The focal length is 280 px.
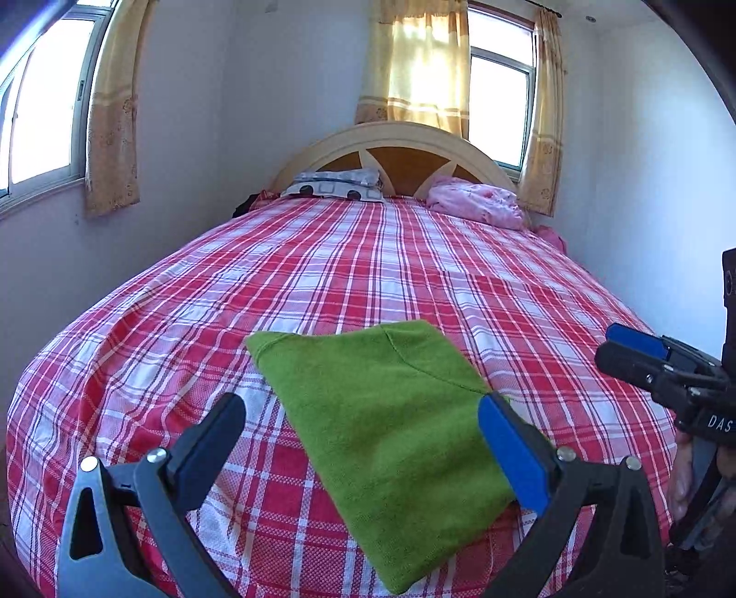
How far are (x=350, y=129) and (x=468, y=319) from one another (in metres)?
1.650

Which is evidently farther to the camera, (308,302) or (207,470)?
(308,302)

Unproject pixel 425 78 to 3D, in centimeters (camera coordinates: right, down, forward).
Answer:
(43.6, -155.2, 133.8)

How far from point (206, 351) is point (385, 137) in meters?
1.747

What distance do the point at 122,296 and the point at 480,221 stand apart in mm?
1504

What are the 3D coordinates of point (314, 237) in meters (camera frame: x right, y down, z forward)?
(-0.132, -0.225, 0.795)

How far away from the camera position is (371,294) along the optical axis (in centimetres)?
51.1

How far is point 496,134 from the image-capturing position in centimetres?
155.3

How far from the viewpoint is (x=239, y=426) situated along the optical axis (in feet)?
0.316

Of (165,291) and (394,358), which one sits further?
(165,291)

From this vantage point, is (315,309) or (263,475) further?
(315,309)

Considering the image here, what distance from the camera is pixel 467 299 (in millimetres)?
538

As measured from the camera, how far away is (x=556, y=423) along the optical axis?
0.841 feet

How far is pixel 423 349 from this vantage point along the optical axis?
12.13 inches

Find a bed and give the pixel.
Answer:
(368, 276)

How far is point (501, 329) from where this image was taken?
0.450 meters

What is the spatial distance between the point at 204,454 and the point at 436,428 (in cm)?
19.0

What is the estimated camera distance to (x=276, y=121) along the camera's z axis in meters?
1.580
